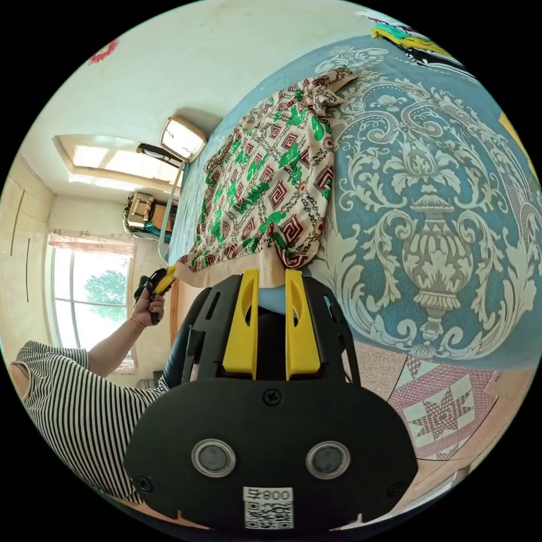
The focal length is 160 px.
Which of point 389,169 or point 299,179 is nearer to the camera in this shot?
point 389,169

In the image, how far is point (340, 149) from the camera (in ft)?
0.609

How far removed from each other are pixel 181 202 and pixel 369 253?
1438 mm

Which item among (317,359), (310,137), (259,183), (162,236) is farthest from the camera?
(162,236)

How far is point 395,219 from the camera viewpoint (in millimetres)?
134

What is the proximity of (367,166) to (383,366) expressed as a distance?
789mm

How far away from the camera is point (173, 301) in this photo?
3.303m

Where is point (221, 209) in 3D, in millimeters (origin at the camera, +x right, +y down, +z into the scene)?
(-168, -219, 476)

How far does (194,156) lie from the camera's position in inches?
41.48

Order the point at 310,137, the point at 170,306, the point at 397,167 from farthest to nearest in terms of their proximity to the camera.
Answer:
the point at 170,306 → the point at 310,137 → the point at 397,167

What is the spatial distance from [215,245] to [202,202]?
27.8 cm

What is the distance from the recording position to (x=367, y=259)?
15.5cm

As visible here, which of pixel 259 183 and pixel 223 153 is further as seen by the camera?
pixel 223 153

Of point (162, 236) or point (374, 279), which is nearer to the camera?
point (374, 279)

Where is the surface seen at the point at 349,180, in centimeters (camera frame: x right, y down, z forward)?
(10.4, -12.8, 17.6)

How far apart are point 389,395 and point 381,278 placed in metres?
0.798

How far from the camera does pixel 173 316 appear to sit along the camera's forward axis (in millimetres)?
3296

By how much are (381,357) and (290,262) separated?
2.349 feet

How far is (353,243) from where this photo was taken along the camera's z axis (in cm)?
16.8

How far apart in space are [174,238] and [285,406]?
4.395 ft

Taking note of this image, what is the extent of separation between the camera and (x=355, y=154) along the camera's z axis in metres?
0.170

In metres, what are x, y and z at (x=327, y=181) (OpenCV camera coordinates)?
(0.078, -0.134, 0.193)

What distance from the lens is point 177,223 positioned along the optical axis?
1093 millimetres
